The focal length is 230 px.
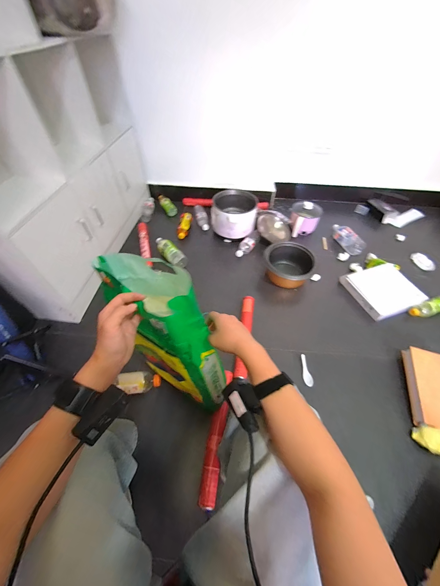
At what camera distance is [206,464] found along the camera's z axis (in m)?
0.678

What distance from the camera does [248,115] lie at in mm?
1531

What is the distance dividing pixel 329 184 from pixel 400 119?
500 millimetres

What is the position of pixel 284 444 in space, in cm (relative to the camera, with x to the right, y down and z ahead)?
(8.6, 20.3, 30.6)

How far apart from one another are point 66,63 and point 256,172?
49.39 inches

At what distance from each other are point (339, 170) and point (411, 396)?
1.538 meters

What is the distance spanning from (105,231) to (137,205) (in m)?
0.395

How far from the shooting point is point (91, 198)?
3.206 ft

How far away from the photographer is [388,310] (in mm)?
1031

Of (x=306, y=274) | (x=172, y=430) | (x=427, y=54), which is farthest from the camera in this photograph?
(x=427, y=54)

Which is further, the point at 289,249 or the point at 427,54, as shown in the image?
the point at 427,54

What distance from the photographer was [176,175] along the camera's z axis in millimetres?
1609

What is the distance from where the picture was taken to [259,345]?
0.384 meters

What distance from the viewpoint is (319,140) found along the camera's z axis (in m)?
1.593

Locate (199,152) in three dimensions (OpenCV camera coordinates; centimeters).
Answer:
(-14.2, -97.9, 159.0)

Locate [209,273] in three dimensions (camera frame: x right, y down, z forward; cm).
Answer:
(-5.8, -10.5, 120.5)

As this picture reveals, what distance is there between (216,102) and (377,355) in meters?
1.680

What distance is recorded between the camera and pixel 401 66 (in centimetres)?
131.8

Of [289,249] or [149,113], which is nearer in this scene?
[289,249]

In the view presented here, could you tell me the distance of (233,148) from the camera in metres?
1.644

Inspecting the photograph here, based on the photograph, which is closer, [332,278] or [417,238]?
[332,278]

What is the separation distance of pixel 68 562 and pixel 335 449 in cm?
35.8

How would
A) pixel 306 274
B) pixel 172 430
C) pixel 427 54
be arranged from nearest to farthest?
pixel 172 430, pixel 306 274, pixel 427 54
